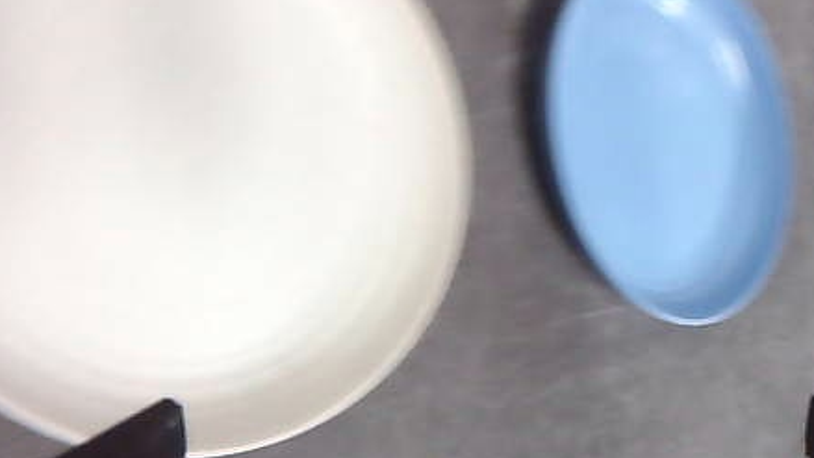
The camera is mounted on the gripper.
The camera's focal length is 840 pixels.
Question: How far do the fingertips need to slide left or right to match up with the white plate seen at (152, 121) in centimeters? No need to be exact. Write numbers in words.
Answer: twelve centimetres left

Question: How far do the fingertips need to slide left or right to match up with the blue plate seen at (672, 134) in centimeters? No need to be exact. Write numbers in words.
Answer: nine centimetres right

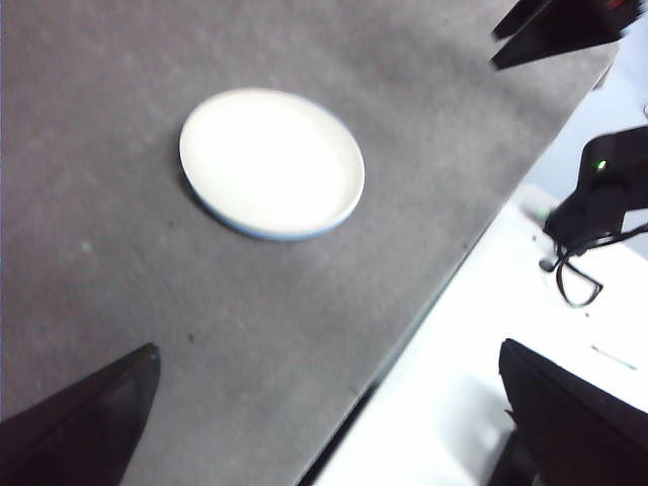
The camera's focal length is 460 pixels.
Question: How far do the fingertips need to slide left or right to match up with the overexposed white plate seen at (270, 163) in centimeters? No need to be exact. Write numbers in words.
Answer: seven centimetres left

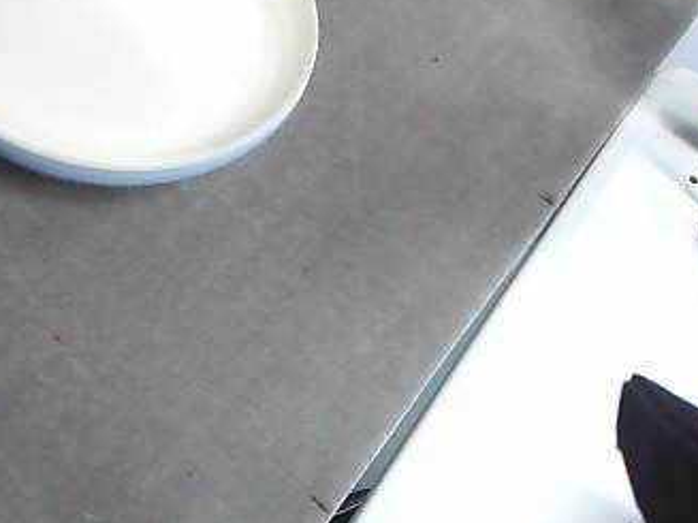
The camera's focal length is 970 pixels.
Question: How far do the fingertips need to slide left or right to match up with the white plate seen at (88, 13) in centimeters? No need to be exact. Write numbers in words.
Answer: ten centimetres left

